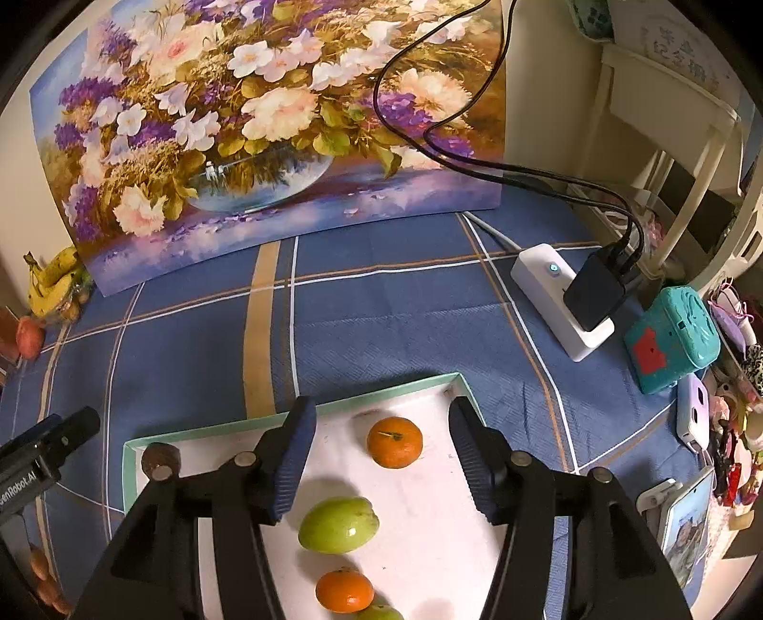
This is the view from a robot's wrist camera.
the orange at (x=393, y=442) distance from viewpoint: 17 cm
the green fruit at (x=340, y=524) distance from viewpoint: 14 cm
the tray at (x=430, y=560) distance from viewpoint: 15 cm
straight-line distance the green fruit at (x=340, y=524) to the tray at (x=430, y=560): 7 cm
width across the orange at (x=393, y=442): 4 cm
